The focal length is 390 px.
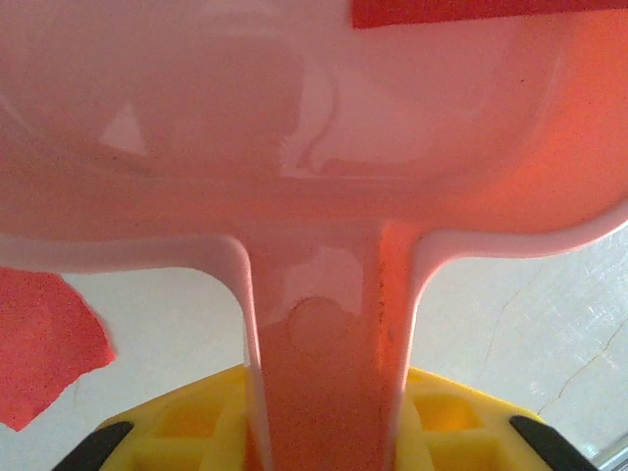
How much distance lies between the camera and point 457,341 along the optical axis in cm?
14.9

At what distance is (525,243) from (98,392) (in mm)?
133

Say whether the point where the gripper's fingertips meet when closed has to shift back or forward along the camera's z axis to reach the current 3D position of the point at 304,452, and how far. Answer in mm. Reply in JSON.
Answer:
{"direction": "back", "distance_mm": 29}

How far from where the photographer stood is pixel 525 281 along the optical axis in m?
0.14

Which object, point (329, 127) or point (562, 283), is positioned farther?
point (562, 283)

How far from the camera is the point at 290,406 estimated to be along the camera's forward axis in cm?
6.3

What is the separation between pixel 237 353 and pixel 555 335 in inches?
5.12

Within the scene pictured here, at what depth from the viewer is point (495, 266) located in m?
0.14

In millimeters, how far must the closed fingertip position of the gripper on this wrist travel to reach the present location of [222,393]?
27

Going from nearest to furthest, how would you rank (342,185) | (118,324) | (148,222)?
(148,222) < (342,185) < (118,324)

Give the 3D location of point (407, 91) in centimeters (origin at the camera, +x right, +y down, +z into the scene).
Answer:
(2.1, -3.3, 8.8)

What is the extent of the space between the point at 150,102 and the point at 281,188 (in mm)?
34

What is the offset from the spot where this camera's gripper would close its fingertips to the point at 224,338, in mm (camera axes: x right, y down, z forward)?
(-31, -1, 32)

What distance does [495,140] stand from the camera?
0.292 feet

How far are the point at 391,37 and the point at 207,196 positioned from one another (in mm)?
53

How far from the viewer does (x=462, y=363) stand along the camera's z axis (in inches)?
6.13

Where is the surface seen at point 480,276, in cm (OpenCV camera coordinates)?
(5.8, 1.5, 13.5)

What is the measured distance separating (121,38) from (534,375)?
19.4 cm

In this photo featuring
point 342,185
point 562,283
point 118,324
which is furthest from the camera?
point 562,283

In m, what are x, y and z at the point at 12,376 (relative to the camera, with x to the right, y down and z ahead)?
(-0.091, 0.043, 0.115)

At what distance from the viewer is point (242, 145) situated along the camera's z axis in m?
0.09

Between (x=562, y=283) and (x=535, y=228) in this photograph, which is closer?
(x=535, y=228)

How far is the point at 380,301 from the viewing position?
6.1 centimetres

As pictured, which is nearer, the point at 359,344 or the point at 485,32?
the point at 359,344

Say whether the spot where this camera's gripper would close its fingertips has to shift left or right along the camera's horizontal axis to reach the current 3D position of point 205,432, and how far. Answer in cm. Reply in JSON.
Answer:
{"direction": "left", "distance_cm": 2.2}

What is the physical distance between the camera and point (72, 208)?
0.06 metres

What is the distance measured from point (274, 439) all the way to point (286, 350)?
0.02 meters
